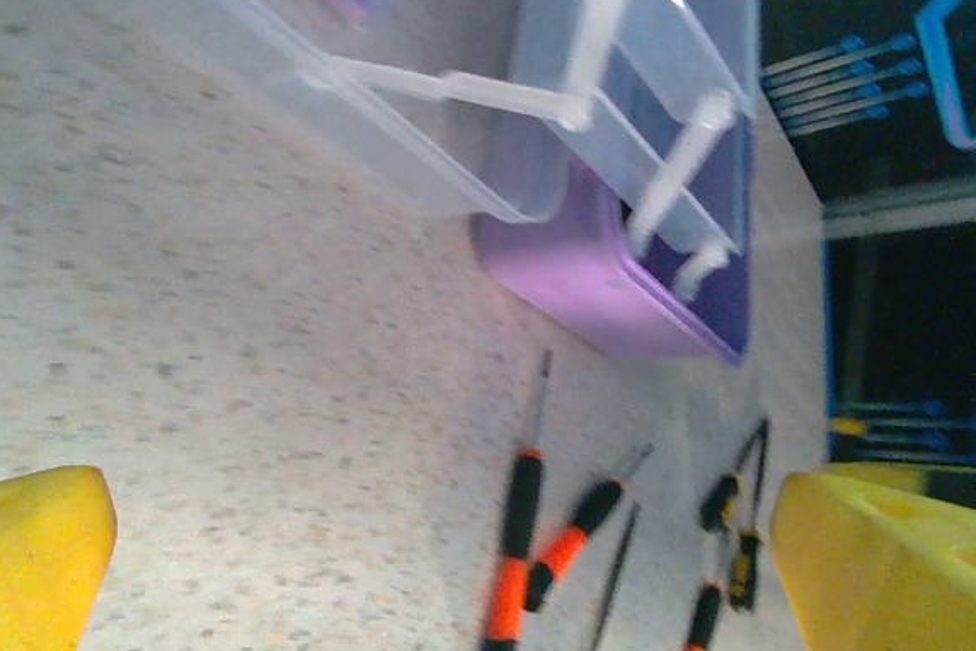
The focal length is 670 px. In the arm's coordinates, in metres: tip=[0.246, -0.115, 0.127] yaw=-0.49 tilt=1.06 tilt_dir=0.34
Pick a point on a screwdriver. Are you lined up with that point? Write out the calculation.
Screwdriver: pixel (598, 501)
Going straight down, the gripper lands at: (90, 463)
Offset right in the picture ≈ 0.245 m
Offset up in the picture ≈ -0.029 m
Picture right, in the arm's axes = (cos(yaw), sin(yaw)) = (cos(-0.49), sin(-0.49)) = (0.882, -0.471)
Picture up, in the arm's axes = (-sin(yaw), cos(yaw)) = (0.471, 0.882)
Move = offset right × picture right + offset up × picture up = 0.245 × (0.882, -0.471) + (-0.029) × (0.471, 0.882) = (0.202, -0.141) m
Target = tip + move = (0.246, -0.115) + (0.202, -0.141) = (0.448, -0.256) m
Distance to move = √(0.202² + (-0.141)²) = 0.246 m
Lined up (within 0.02 m)? 0.246 ≥ 0.02, so no
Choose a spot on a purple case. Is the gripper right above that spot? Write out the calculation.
Purple case: pixel (573, 265)
Going straight down, the gripper lands at: (90, 463)
Offset right in the picture ≈ 0.155 m
Offset up in the picture ≈ 0.070 m
Picture right, in the arm's axes = (cos(yaw), sin(yaw)) = (cos(-0.49), sin(-0.49)) = (0.882, -0.471)
Picture up, in the arm's axes = (-sin(yaw), cos(yaw)) = (0.471, 0.882)
Move = offset right × picture right + offset up × picture up = 0.155 × (0.882, -0.471) + 0.070 × (0.471, 0.882) = (0.170, -0.011) m
Target = tip + move = (0.246, -0.115) + (0.170, -0.011) = (0.416, -0.126) m
Distance to move = √(0.170² + (-0.011)²) = 0.170 m
Lined up (within 0.02 m)? 0.170 ≥ 0.02, so no
